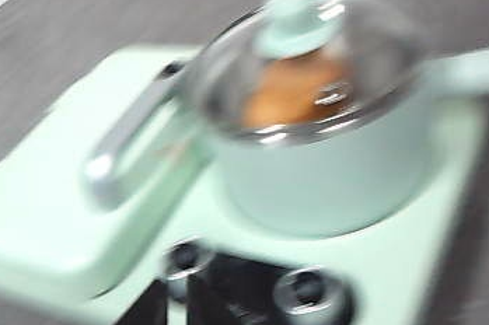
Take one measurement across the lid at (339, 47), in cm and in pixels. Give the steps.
True size ≈ 15.3 cm
Endpoints: (195, 107), (421, 14)
Size in the image = √((421 − 195)² + (107 − 14)²) = 244 px
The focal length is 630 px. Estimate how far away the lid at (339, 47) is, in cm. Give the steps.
Depth = focal length × true size ÷ size in the image = 630 × 15.3 ÷ 244 = 39.5 cm
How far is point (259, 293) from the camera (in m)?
0.39
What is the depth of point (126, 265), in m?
0.44
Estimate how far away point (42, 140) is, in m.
0.55
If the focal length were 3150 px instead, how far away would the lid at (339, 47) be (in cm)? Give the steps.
Depth = focal length × true size ÷ size in the image = 3150 × 15.3 ÷ 244 = 197.5 cm
